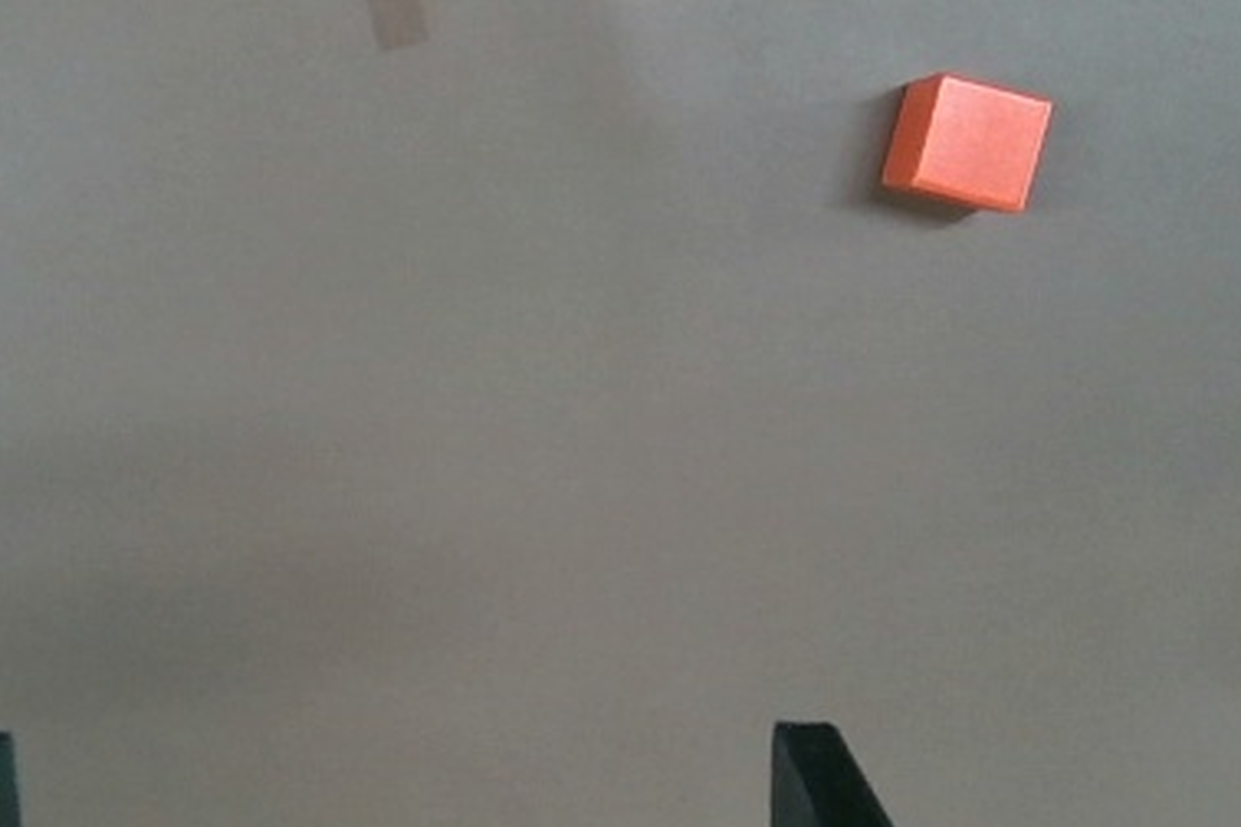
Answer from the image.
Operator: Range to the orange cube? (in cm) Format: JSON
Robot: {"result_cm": 54.1}
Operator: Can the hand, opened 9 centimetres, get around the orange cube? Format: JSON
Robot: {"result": true}
